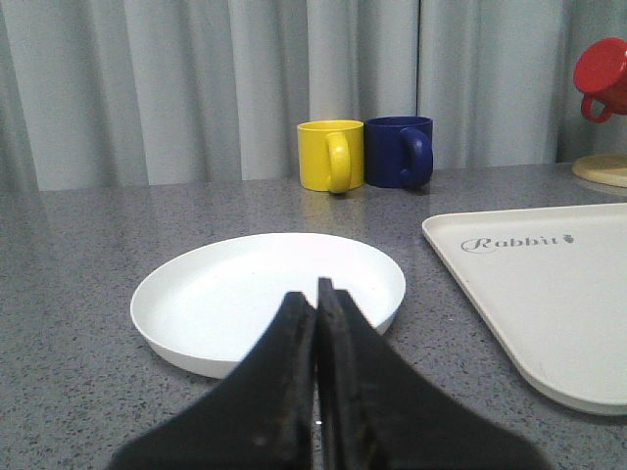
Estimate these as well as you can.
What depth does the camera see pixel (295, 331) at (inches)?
3.8

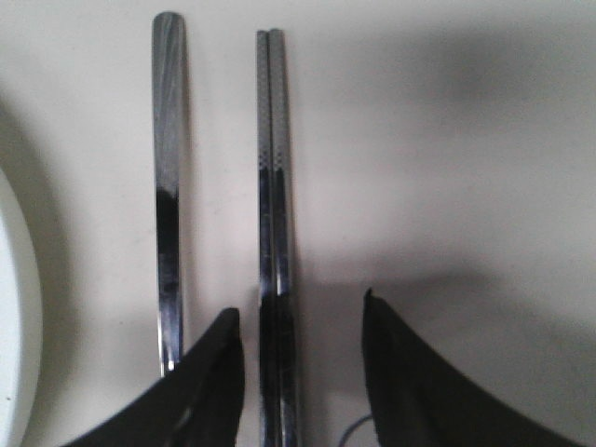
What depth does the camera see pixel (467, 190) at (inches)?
4.9

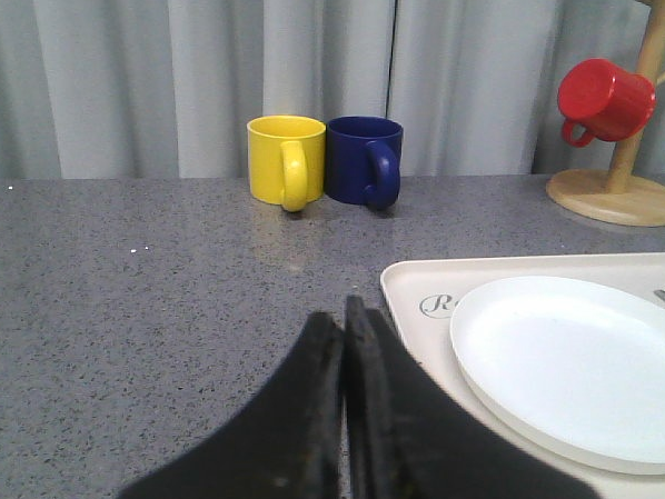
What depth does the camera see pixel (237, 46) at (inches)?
25.0

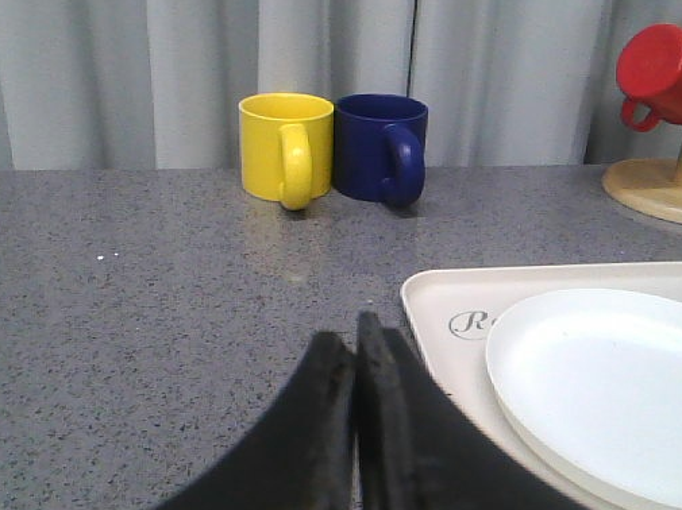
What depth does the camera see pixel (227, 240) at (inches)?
21.5

